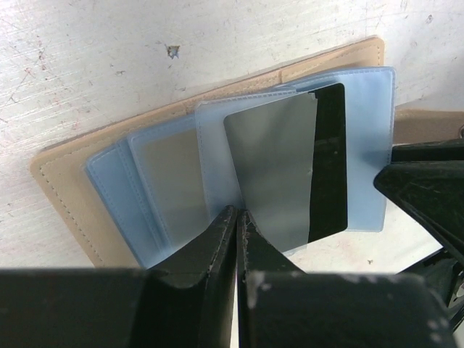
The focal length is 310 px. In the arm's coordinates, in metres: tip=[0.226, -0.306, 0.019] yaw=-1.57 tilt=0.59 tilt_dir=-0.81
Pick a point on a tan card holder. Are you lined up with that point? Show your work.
Tan card holder: pixel (421, 125)
Where the gripper would land: (228, 202)
Gap right in the picture ~ 0.122 m
Gap up in the picture ~ 0.026 m
Picture right, in the arm's axes = (cos(yaw), sin(yaw)) = (cos(-1.57), sin(-1.57)) = (0.001, -1.000)
Picture up, in the arm's axes = (-sin(yaw), cos(yaw)) = (1.000, 0.001)
Move = gap right * picture right + gap up * picture up = 0.122 * (0.001, -1.000) + 0.026 * (1.000, 0.001) = (0.026, -0.122) m
Goal = tip + move = (0.226, -0.306) + (0.026, -0.122) = (0.252, -0.428) m
Length of the move = sqrt(0.026**2 + (-0.122)**2) = 0.125 m
Lined up (within 0.02 m)? 0.125 >= 0.02, so no
